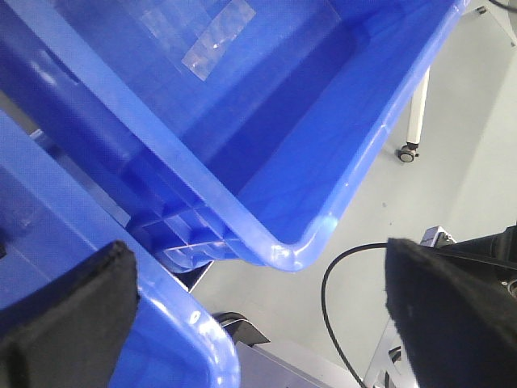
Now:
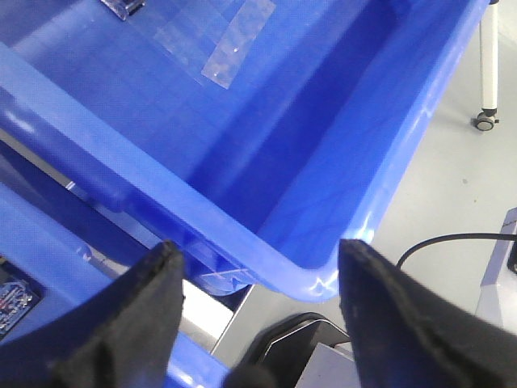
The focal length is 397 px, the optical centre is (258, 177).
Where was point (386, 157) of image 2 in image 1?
[353, 159]
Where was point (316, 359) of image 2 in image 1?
hidden
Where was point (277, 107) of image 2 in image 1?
[247, 106]
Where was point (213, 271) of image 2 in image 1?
[185, 243]
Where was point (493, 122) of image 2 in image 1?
[414, 155]
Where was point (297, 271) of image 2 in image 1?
[277, 243]
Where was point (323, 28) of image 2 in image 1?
[294, 43]
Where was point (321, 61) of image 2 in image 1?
[290, 71]
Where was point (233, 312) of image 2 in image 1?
[189, 288]
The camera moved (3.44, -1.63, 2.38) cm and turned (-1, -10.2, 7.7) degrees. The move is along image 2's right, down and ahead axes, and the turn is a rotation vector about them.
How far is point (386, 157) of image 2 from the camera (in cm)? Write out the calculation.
Same point in image 1: (353, 159)
Lens distortion: small
Corrected for the turn = (353, 159) rotated by (1, 10.2, -7.7) degrees = (428, 132)
Parallax in x = 428 − 386 = 42 px
Pixels from centre = 428 − 258 = 170 px
Depth = (focal length × move right − pixels from centre × move ahead) / parallax = (397 × 3.44 − 170 × 2.38) / 42 = (1365.68 − 404.6) / 42 = 961.08 / 42 = 22.9 cm
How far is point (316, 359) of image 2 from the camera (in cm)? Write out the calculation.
Same point in image 1: hidden, so can't triangulate
Estimated depth ≈ 92.2 cm
